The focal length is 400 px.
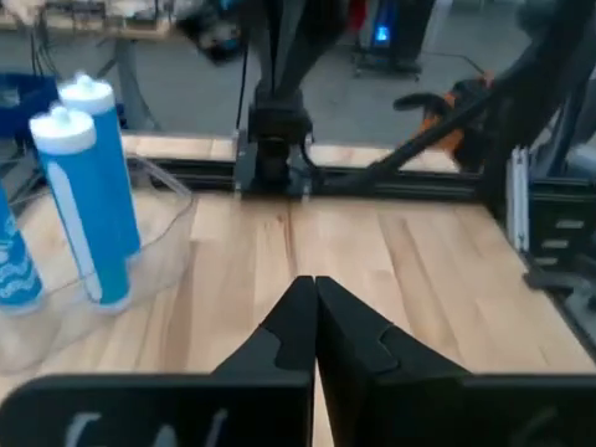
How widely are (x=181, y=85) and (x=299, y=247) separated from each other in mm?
2733

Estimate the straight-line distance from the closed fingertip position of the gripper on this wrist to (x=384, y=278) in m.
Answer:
0.420

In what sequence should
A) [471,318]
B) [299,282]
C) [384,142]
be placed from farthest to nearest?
[384,142], [471,318], [299,282]

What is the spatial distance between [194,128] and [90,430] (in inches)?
100.10

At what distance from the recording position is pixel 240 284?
1.576ft

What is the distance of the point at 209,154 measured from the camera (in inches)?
27.29

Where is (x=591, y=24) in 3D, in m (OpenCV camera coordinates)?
(0.362, -0.246, 0.512)

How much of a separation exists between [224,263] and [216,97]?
2.526 meters

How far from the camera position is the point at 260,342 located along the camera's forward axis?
69 millimetres

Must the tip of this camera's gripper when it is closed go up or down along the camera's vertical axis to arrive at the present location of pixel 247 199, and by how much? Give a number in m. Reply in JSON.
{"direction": "up", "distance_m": 0.057}

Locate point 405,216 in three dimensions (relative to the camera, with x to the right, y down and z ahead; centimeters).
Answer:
(16.4, -1.0, 62.4)

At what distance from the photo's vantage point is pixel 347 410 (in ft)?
0.240

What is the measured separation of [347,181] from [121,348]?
41.1 cm

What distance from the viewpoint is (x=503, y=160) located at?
0.642 meters

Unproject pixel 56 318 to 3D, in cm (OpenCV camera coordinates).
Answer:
(-25.6, 10.1, 41.0)

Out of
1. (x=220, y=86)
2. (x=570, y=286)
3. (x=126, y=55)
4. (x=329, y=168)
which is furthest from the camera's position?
(x=220, y=86)

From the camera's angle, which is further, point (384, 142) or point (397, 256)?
point (384, 142)

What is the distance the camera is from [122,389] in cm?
3.4

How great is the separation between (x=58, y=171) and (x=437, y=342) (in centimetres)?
40.9

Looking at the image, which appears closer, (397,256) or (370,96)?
(397,256)

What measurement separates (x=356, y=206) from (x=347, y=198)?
1.07 inches

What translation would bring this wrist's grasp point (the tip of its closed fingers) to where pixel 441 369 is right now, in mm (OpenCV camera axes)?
(16, 2, -50)

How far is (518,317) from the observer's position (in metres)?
0.488

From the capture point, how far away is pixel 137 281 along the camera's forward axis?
1.445 ft

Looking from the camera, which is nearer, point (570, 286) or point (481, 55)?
point (570, 286)

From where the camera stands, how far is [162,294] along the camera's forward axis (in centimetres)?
45.6

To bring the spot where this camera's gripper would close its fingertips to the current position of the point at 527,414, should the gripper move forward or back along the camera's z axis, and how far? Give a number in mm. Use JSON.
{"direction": "back", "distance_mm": 74}
